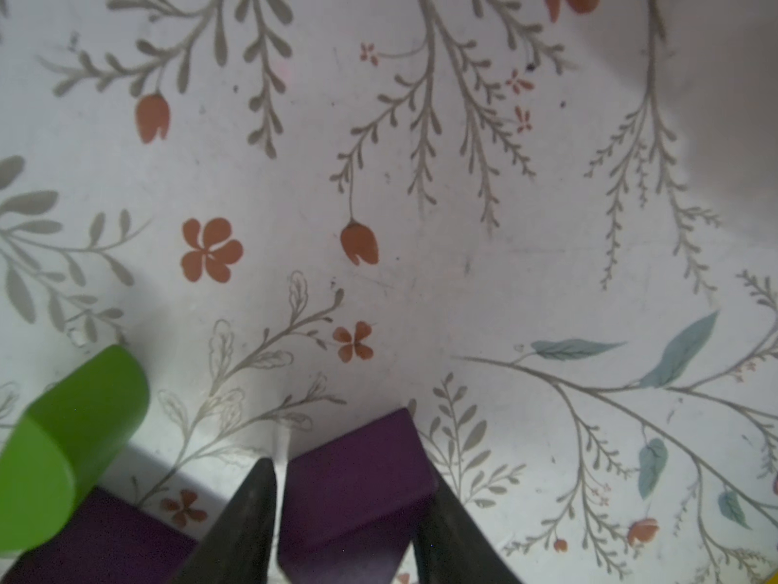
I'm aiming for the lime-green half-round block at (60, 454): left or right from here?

Left.

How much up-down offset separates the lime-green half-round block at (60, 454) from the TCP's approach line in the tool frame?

Up: 2.9 cm.

